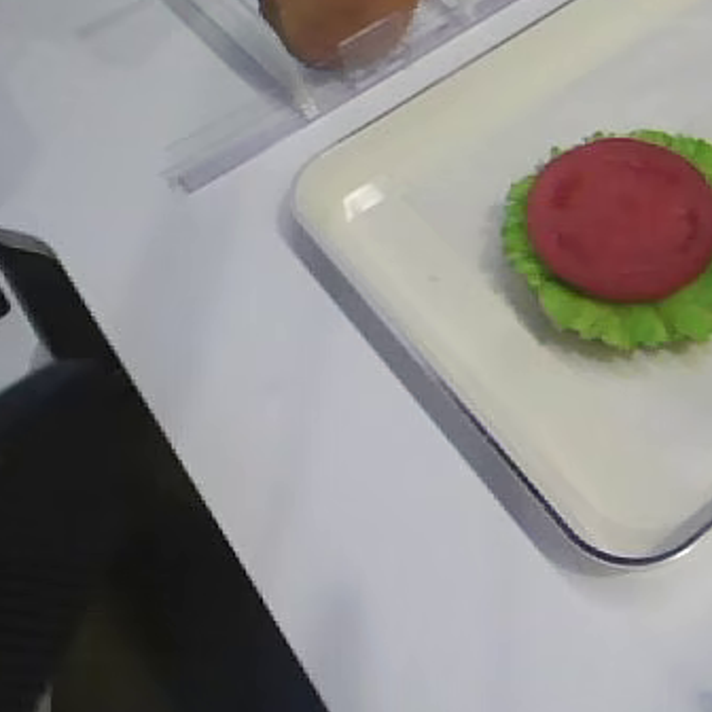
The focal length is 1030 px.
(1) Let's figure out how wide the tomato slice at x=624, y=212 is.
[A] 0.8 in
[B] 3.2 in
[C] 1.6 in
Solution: B
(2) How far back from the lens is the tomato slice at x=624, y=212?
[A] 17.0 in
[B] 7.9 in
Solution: A
